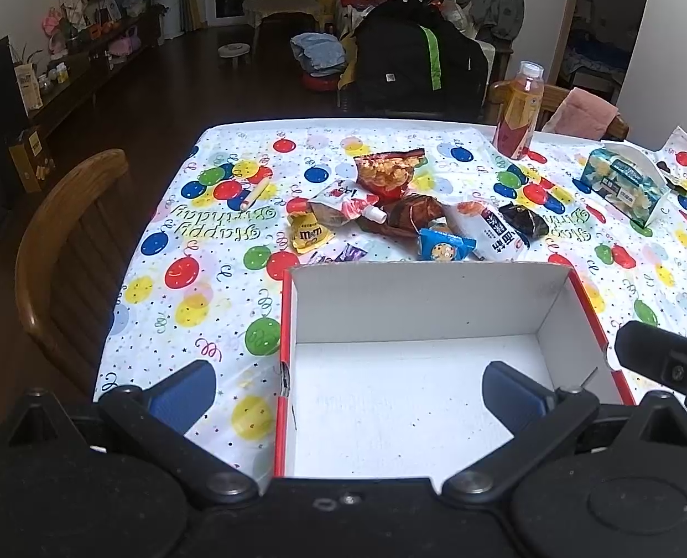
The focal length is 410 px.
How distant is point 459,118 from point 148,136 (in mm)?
1806

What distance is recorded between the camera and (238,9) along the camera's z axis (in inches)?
160.09

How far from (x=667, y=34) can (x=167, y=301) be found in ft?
5.02

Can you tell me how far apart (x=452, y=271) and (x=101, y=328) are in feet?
2.04

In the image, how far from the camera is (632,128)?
3.655ft

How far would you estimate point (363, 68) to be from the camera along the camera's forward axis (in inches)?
74.42

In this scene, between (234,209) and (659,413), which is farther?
(234,209)

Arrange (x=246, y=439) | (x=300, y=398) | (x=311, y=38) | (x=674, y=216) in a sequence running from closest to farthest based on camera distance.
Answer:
(x=246, y=439), (x=300, y=398), (x=674, y=216), (x=311, y=38)

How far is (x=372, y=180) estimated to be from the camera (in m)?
0.53

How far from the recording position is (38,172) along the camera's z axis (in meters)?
1.78

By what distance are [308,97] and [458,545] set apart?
9.083 ft

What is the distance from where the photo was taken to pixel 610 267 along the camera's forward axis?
51.2 centimetres

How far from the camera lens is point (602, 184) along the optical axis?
626 millimetres

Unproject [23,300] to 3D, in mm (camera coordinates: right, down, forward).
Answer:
(-404, 30, 404)

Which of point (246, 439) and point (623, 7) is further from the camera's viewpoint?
point (623, 7)

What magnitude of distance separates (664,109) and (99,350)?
1630 mm

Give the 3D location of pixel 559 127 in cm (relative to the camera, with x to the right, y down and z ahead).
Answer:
(62.0, -43.3, 101.2)

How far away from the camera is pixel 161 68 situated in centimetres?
306.0

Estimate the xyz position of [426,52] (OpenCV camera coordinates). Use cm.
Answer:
(41.2, -113.8, 182.1)

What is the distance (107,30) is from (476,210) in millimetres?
3715

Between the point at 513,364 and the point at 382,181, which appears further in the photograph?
the point at 382,181

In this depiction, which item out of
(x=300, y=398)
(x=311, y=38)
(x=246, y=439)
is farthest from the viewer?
(x=311, y=38)

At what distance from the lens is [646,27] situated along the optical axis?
0.91 meters
